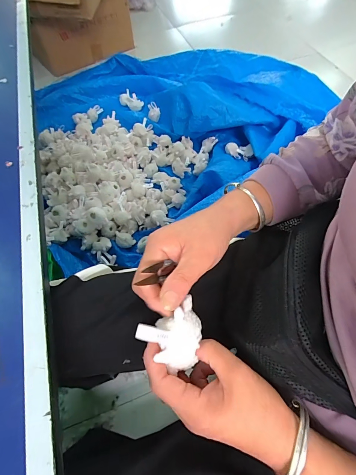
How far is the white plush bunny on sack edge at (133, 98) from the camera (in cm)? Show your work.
Endpoints: (120, 94), (142, 108)
True size ~ 11.9 cm
Size in the image = sqrt((142 - 120)**2 + (108 - 94)**2) = 26 px
Focal length ~ 280 px
Depth = focal length * true size / size in the image = 280 * 11.9 / 26 = 128.2 cm
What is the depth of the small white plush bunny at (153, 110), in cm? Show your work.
Endpoints: (154, 102), (154, 122)
True size ~ 8.5 cm
Size in the image = 122 - 102 = 20 px
Depth = focal length * true size / size in the image = 280 * 8.5 / 20 = 119.0 cm
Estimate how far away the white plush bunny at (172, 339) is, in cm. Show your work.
Endpoints: (135, 338), (192, 304)
True size ~ 6.2 cm
Size in the image = sqrt((192 - 135)**2 + (338 - 304)**2) = 66 px
Depth = focal length * true size / size in the image = 280 * 6.2 / 66 = 26.3 cm
